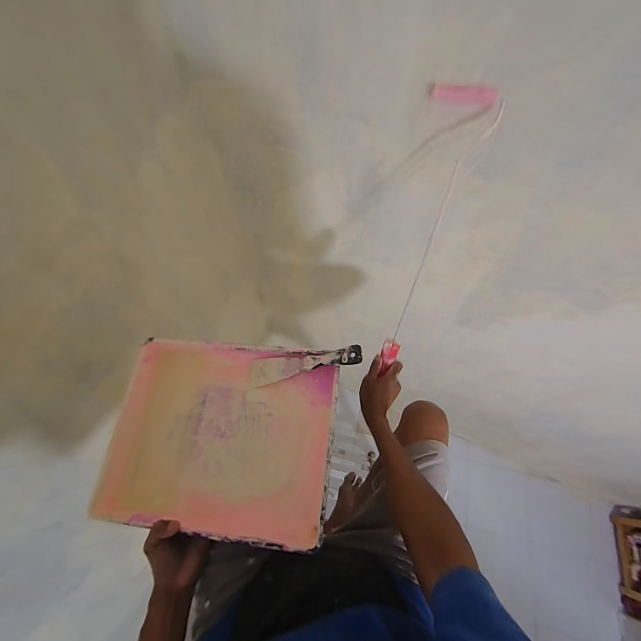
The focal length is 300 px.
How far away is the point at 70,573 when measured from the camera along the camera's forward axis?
693mm

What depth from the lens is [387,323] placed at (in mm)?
1225

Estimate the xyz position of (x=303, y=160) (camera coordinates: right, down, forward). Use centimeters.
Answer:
(-4.4, -41.3, 77.8)

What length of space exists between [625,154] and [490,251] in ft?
0.953

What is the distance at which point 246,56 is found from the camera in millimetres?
618

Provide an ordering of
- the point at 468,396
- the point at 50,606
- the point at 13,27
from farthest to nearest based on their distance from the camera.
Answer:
the point at 468,396 → the point at 50,606 → the point at 13,27

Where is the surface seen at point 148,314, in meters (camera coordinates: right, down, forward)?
(-0.439, -0.016, 0.771)

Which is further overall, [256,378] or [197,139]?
[197,139]

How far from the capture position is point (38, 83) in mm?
438

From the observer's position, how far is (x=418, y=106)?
0.560 metres

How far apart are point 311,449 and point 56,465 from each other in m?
0.519

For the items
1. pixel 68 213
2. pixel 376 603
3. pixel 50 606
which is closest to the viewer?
pixel 376 603

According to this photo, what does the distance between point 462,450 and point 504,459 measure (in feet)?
1.064

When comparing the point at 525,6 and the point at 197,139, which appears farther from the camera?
the point at 197,139

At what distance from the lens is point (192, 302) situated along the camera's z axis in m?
0.928

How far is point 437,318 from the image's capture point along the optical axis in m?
1.104

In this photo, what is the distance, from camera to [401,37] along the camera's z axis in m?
0.489

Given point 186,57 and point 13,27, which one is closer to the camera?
point 13,27

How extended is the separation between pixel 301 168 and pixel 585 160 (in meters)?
0.595

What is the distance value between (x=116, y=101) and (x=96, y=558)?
3.413 ft

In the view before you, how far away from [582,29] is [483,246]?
16.28 inches

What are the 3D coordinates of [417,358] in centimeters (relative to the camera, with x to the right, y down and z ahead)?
(43.4, 17.2, 135.4)

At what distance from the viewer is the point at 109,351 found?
2.133ft
